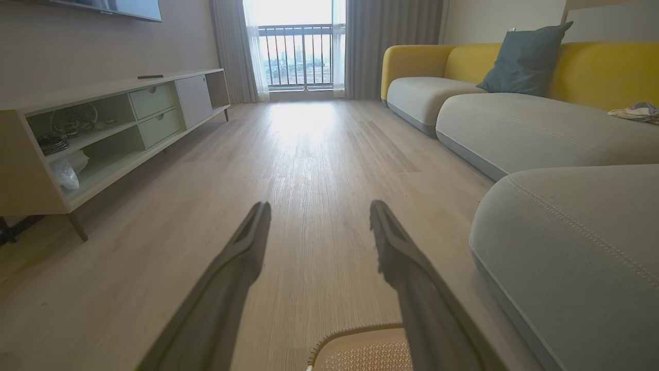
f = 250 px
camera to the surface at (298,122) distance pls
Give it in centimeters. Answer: 247.9
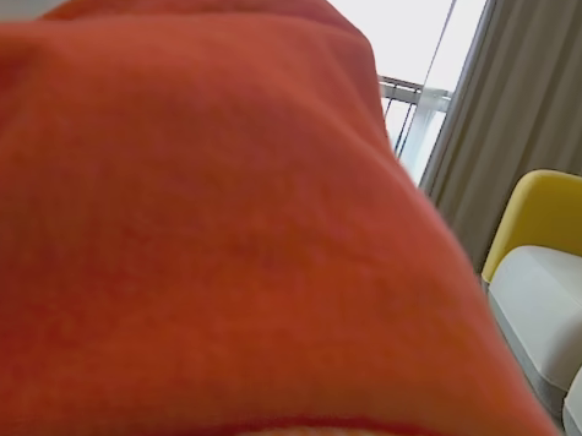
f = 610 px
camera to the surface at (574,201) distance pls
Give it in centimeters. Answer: 284.9
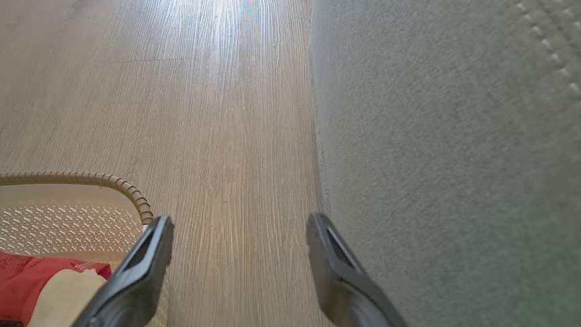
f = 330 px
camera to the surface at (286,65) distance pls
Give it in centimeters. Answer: 60.0
